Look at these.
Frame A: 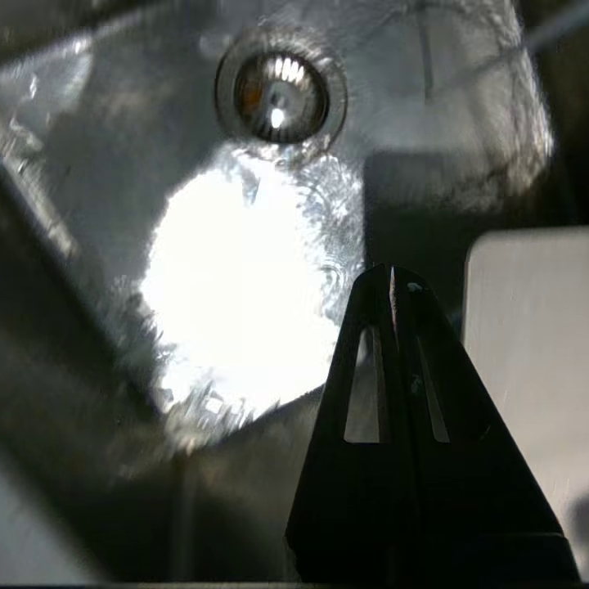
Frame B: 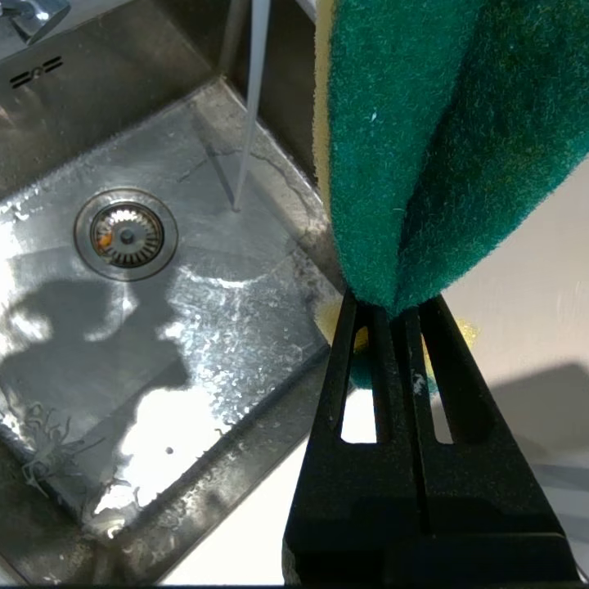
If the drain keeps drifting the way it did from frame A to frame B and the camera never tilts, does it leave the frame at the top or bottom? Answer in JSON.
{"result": "bottom"}
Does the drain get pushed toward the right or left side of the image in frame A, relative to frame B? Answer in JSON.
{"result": "right"}
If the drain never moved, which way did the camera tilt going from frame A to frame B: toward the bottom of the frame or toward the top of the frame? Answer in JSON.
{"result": "toward the top of the frame"}
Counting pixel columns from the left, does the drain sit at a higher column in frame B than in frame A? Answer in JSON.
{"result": "no"}
